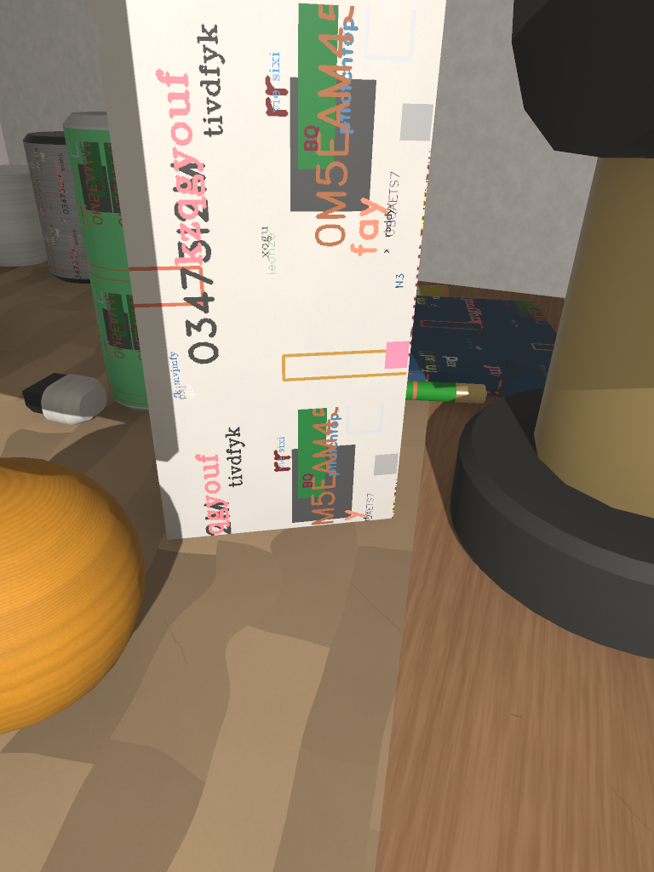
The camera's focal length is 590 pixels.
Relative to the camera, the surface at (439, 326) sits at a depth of 0.392 m.
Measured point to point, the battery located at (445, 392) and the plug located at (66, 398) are 0.190 m apart.
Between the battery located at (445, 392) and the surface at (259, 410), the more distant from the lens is the battery located at (445, 392).
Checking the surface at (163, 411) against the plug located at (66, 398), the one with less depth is the surface at (163, 411).
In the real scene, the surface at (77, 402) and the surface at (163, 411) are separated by 0.111 m, point to point.
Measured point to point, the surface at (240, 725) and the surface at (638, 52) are 0.186 m apart.
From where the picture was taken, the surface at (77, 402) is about 0.281 m away.
